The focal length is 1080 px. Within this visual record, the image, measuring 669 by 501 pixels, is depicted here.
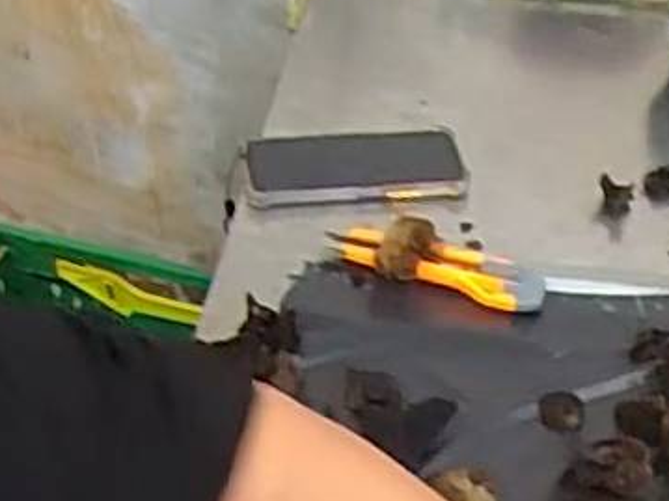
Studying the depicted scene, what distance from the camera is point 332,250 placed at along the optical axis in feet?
2.498

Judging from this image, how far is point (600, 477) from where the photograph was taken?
1.936ft

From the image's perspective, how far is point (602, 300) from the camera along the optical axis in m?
0.734

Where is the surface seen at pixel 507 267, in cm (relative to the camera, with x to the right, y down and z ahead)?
(11.8, 1.1, 72.7)

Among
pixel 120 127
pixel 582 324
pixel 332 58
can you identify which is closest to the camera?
pixel 582 324

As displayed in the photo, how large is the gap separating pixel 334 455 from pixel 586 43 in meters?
0.781

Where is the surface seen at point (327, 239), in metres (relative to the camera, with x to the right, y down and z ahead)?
(-0.005, -0.008, 0.771)

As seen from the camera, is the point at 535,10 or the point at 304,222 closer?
the point at 304,222

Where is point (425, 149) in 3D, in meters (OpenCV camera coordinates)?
(0.074, -0.081, 0.866)

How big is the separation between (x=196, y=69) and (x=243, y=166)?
2.923ft

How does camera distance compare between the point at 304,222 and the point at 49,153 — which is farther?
the point at 49,153

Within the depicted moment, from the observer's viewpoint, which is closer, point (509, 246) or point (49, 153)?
point (509, 246)

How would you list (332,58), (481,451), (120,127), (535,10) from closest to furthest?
(481,451) → (535,10) → (332,58) → (120,127)

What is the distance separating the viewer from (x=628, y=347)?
26.97 inches

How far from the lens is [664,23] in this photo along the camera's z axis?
108.3 centimetres

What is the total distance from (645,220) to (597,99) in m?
0.222

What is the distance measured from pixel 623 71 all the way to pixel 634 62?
0.016 metres

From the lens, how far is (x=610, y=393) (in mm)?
655

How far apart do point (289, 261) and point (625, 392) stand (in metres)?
0.251

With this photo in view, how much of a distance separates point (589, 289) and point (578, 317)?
35 millimetres

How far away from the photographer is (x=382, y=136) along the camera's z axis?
0.883m

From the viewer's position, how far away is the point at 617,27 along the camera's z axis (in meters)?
1.108

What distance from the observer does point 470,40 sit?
1075 millimetres
